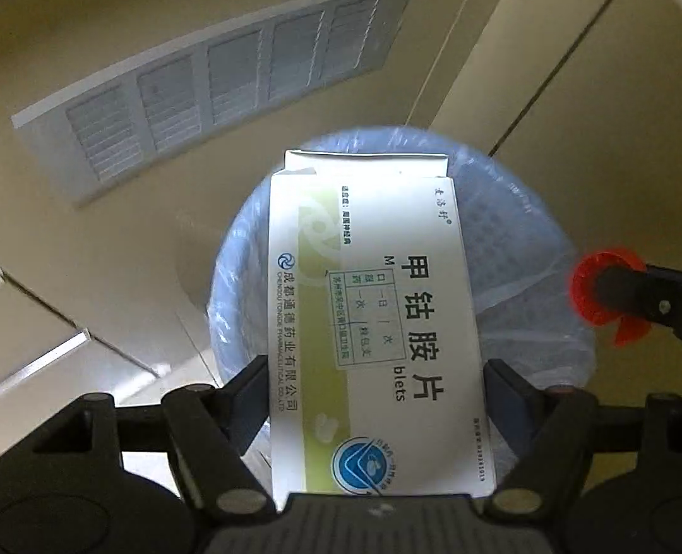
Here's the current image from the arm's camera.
Looking through the camera, pixel (494, 379) is about 13 centimeters away.
Measured from the camera, pixel (520, 390) is 11 centimeters away.
Pixel (206, 85) is at a depth of 23 centimeters.
From the camera's viewpoint, the farther of pixel (620, 305) and pixel (108, 237) is pixel (108, 237).
